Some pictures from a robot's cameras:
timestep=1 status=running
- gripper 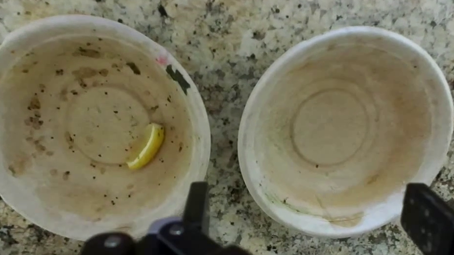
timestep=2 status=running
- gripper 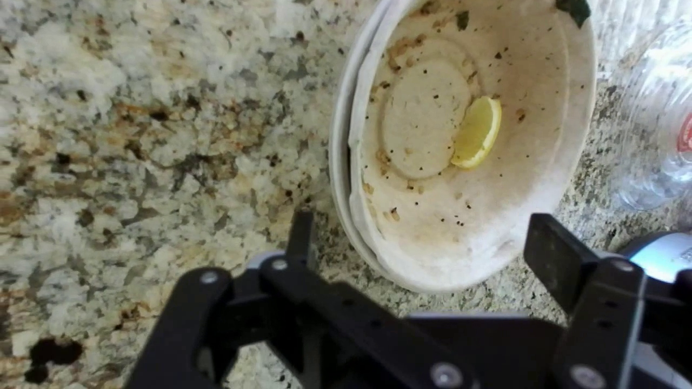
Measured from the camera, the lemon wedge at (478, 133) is 29.6cm away.
